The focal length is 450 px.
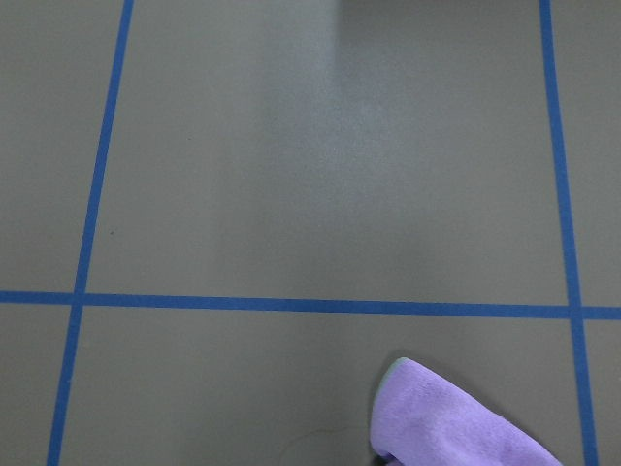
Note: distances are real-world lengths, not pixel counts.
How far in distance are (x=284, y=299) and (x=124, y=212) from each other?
15.8 centimetres

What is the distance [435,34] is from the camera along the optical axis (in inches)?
16.23

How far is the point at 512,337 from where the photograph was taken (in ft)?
1.132

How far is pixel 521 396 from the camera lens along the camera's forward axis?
1.097 feet

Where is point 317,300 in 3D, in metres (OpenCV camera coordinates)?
(0.005, 0.055, 0.360)

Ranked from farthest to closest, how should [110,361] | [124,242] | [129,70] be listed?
[129,70] → [124,242] → [110,361]

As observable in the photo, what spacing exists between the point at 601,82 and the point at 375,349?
1.004 feet

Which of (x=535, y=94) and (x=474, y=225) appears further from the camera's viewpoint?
(x=535, y=94)

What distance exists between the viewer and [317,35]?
1.373 feet

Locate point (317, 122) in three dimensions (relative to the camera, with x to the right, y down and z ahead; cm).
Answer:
(0.5, -9.6, 39.7)

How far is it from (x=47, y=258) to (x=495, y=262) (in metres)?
0.372

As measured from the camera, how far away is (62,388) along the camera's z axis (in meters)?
0.353

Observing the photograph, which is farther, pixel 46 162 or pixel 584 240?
pixel 46 162

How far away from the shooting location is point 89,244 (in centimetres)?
38.1

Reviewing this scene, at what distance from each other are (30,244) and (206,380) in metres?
0.193

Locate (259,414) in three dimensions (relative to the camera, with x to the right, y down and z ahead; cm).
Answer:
(-4.0, 13.9, 34.1)

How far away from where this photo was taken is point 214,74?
41.4 cm

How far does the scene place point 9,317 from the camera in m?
0.369

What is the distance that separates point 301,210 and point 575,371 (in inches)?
9.64

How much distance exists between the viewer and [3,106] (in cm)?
41.7

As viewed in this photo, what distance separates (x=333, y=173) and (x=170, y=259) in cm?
15.5

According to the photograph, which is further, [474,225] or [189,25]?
[189,25]

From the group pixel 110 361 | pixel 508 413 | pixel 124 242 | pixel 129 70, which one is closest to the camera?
pixel 508 413
